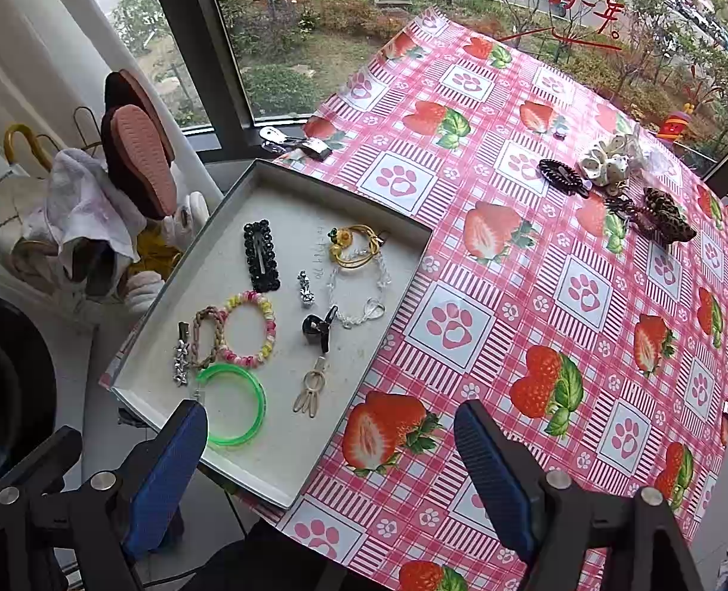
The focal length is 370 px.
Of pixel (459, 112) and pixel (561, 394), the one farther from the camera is pixel (459, 112).
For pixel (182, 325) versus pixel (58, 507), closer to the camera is pixel (58, 507).
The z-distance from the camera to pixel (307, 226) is 38.5 cm.
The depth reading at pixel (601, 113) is 49.2 cm.
